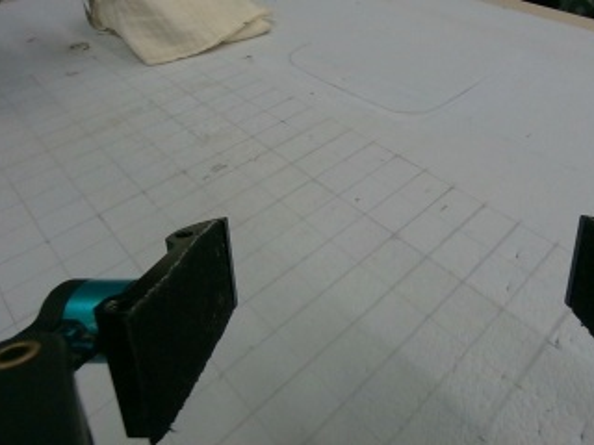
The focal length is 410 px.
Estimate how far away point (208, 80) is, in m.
0.30
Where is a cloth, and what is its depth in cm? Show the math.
Position in the image: (171, 30)
Edges: (114, 32), (266, 32)
Span in pixels = 266 − 114 = 152 px
Physical span ≈ 12.3 cm
Depth = focal length × physical span / span in pixels = 410 × 12.3 / 152 = 33.2 cm
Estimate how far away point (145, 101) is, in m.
0.28
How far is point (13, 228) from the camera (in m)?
0.20
